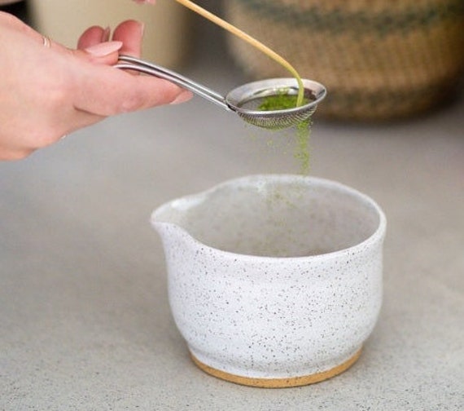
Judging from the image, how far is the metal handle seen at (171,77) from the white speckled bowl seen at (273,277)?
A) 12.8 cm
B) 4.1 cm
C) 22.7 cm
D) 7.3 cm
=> A
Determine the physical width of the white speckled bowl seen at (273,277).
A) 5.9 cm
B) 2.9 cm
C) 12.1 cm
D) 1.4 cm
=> C
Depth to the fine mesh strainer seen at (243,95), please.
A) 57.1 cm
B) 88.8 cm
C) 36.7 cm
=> B
